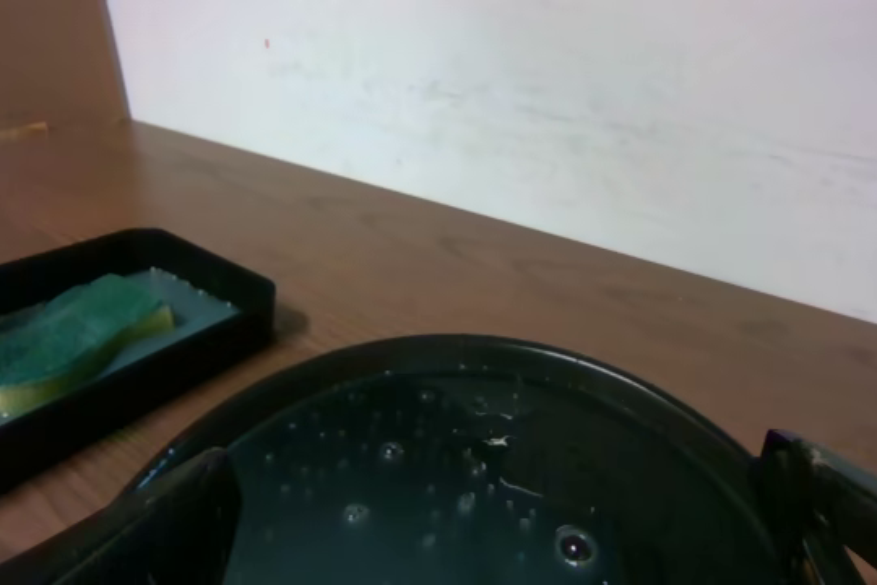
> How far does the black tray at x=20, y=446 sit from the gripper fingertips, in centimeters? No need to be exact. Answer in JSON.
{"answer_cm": 29}
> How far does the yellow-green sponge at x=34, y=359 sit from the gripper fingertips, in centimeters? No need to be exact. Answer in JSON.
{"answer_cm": 36}
